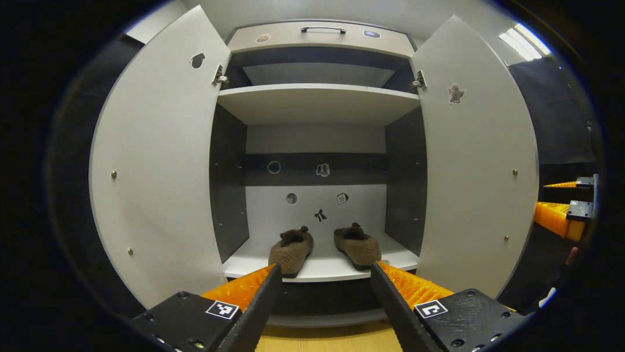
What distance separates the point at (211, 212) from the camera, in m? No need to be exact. 0.39
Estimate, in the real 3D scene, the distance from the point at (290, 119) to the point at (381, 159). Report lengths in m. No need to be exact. 0.36
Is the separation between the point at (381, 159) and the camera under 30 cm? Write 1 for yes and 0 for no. 0
